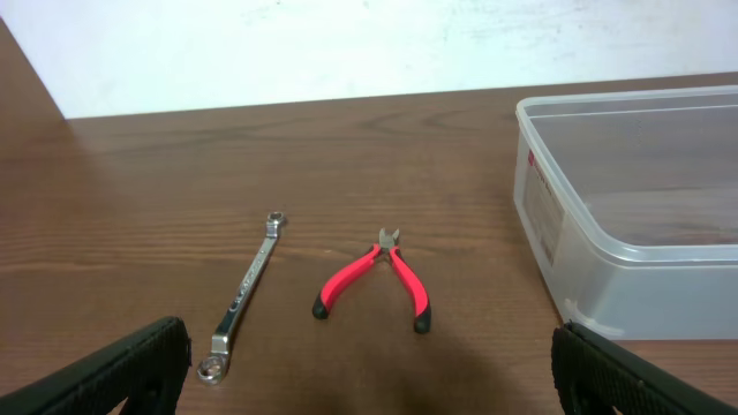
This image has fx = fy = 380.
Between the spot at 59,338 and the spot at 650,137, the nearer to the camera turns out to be the spot at 59,338.
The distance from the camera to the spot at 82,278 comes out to 339 mm.
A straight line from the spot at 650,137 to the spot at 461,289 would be 227 mm long.
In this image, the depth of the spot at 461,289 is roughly 297 mm.
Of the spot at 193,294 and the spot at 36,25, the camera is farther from the spot at 36,25.
